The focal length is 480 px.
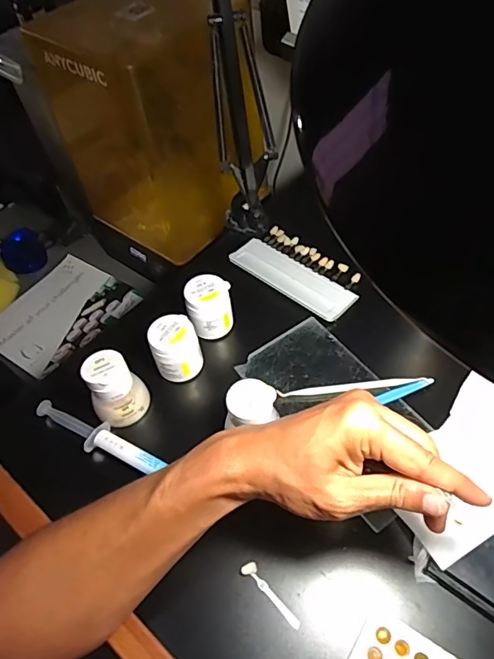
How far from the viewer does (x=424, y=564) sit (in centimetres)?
34.3

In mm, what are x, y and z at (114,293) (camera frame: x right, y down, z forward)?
(-218, -56, 802)

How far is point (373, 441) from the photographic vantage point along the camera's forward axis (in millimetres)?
268

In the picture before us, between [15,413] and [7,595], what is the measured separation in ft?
1.724

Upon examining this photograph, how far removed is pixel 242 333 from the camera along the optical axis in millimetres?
532

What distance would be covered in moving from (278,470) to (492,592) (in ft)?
0.619

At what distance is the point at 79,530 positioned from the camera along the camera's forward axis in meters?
0.302

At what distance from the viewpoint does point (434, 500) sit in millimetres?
262

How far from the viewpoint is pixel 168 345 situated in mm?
437

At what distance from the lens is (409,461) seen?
10.42 inches

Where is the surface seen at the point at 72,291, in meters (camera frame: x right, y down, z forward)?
(-0.291, -0.060, 0.814)

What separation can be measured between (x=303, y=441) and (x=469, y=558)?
0.173m

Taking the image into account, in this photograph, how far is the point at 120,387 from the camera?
0.417 metres

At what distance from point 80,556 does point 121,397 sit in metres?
0.149

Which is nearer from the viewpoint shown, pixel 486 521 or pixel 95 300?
pixel 486 521

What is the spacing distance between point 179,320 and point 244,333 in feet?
0.342

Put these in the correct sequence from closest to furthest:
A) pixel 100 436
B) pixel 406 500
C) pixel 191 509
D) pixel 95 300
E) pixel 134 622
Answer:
pixel 406 500 < pixel 191 509 < pixel 134 622 < pixel 100 436 < pixel 95 300

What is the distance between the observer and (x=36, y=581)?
296 millimetres

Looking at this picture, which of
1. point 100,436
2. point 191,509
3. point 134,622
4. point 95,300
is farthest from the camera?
point 95,300

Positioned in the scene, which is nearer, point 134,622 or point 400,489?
point 400,489

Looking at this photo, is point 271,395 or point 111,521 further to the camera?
point 271,395

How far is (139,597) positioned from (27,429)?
1.841 ft

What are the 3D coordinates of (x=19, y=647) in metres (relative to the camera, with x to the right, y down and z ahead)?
(-0.144, 0.202, 0.296)
